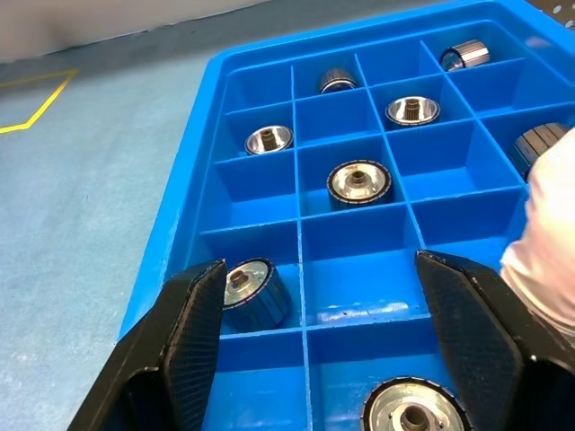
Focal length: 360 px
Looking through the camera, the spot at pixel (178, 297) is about 7.7 cm away.
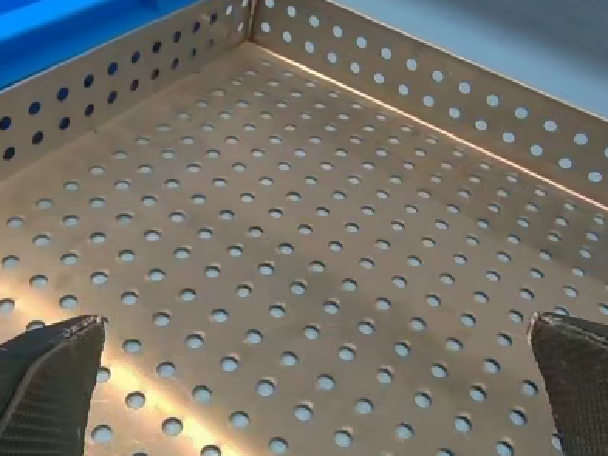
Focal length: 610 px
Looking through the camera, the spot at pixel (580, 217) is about 33.2 cm away.
